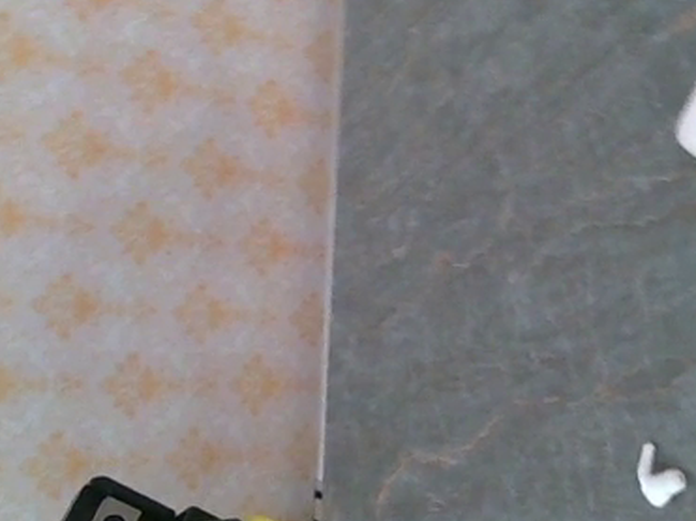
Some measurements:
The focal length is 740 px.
the spot at pixel 293,132 distance from viewpoint (centimetres) ... 79
the spot at pixel 17,47 distance from viewpoint (centimetres) ... 67
the earbud located at 659,486 distance from viewpoint (centimetres) ... 36
the spot at pixel 661,235 distance from viewpoint (centimetres) ... 39
the spot at pixel 124,463 distance from viewpoint (centimetres) ... 69
